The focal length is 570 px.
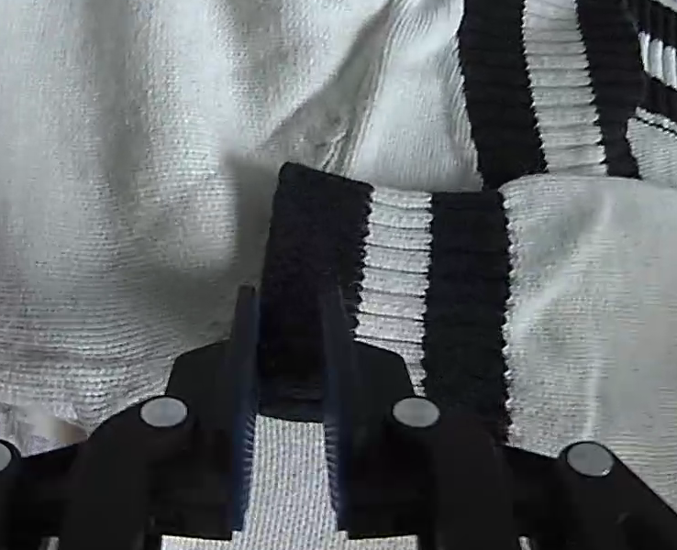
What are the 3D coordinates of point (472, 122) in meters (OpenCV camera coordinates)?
(0.041, -0.045, 0.162)

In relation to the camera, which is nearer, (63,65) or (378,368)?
(378,368)

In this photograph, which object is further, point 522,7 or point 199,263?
point 522,7

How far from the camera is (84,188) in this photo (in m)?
0.136

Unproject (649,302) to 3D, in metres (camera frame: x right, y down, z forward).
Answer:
(0.095, 0.012, 0.155)

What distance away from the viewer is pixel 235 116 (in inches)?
5.84

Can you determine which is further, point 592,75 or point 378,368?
point 592,75

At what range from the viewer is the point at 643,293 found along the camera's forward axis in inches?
6.12

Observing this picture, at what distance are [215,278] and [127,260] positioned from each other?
0.022 meters

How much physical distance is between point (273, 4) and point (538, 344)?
12.5 centimetres

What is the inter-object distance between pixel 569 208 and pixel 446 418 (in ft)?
0.328

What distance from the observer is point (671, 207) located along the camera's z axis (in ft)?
0.523

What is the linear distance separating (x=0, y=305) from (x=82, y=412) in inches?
1.35

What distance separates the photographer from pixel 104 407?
4.86 inches

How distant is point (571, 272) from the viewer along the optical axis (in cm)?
15.0

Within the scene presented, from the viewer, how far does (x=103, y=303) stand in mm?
130

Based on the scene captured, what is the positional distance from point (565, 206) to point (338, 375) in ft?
0.323

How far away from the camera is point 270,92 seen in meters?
0.153

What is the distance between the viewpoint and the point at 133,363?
0.127m

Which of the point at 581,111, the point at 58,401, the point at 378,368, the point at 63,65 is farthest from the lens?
the point at 581,111

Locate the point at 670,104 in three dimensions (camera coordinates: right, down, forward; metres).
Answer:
(0.129, -0.058, 0.183)

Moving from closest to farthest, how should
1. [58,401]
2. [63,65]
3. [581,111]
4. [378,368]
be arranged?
1. [378,368]
2. [58,401]
3. [63,65]
4. [581,111]

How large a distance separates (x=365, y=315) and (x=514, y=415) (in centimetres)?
4.8
